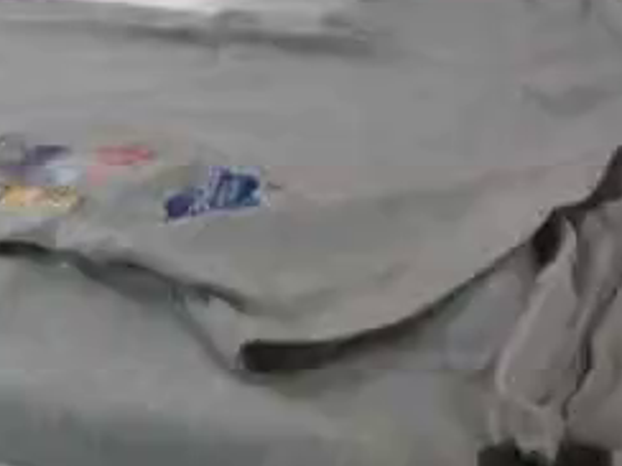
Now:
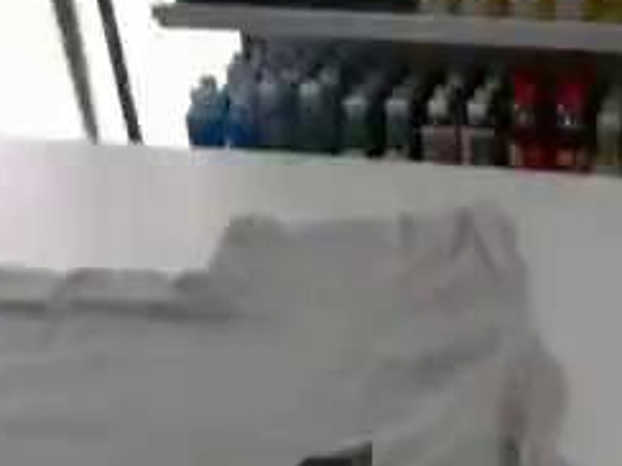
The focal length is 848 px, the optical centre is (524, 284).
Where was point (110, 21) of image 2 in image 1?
out of view
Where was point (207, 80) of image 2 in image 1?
out of view
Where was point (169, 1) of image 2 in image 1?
out of view
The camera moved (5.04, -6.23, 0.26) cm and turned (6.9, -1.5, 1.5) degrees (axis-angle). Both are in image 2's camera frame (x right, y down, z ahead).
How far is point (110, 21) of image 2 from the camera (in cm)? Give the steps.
In image 1: out of view, so can't triangulate
Depth ~ 135.0 cm
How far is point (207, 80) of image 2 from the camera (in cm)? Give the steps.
In image 1: out of view, so can't triangulate
Depth ~ 154.9 cm
